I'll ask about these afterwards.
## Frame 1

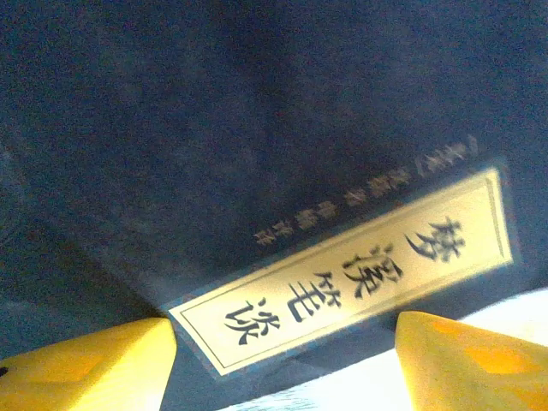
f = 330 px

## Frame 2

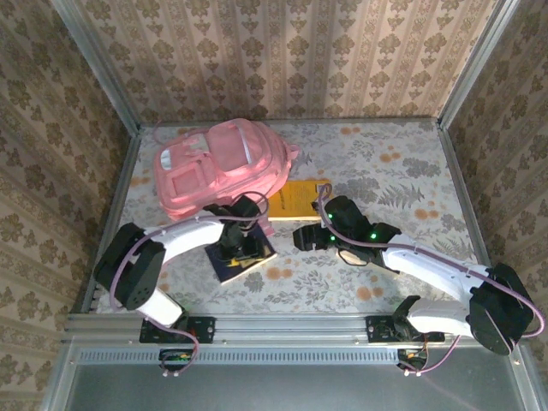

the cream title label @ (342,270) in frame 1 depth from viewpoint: 8.6 centimetres
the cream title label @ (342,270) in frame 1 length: 8.9 centimetres
